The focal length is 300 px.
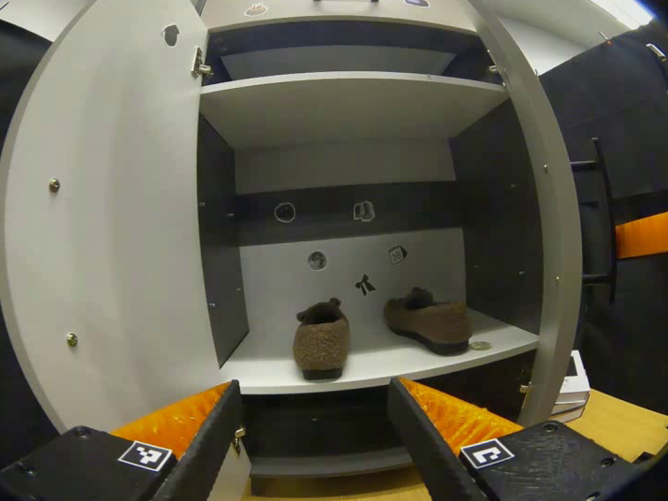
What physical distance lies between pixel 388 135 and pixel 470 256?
0.352m

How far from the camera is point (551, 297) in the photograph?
364 millimetres

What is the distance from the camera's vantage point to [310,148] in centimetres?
62.4

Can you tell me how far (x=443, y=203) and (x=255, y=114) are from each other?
449 millimetres

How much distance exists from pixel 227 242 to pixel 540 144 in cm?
56.0

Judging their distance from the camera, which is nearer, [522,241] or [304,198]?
[522,241]

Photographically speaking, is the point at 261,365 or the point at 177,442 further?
the point at 261,365

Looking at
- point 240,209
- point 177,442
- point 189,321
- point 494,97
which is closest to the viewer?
point 177,442

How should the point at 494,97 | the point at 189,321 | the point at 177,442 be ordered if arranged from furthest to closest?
the point at 494,97 > the point at 189,321 > the point at 177,442

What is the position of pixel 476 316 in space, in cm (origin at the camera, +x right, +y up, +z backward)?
(30.1, -15.6, -56.2)

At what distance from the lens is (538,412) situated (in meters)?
0.347

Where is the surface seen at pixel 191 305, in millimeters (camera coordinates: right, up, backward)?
(-169, -74, -320)

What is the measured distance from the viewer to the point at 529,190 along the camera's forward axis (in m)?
0.406

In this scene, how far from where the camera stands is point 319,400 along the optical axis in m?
0.551

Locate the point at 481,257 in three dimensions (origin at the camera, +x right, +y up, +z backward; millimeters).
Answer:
(310, -16, -573)

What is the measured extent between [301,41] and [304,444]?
85.3 cm

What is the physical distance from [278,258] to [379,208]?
24.4 centimetres

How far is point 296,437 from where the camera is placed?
1.569 ft

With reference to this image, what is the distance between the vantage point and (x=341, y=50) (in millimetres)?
452

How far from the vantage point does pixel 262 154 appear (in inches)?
24.23

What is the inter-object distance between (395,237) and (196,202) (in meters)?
0.410

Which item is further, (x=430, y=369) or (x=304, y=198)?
(x=304, y=198)

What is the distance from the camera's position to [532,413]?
359 mm
